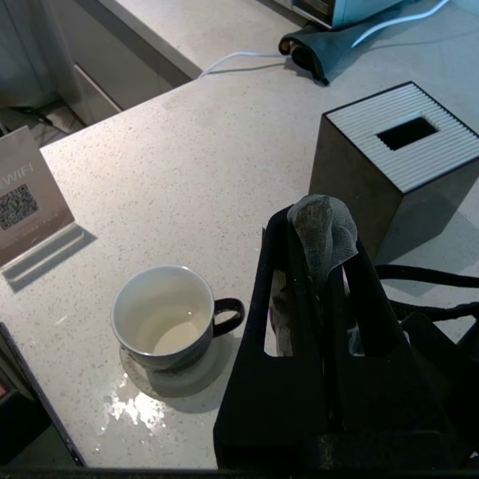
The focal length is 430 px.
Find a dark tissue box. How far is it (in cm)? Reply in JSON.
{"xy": [404, 154], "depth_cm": 43.2}
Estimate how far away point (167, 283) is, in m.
0.419
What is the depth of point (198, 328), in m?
0.455
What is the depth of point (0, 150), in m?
0.409
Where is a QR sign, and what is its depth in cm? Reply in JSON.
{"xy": [5, 201], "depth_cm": 44.6}
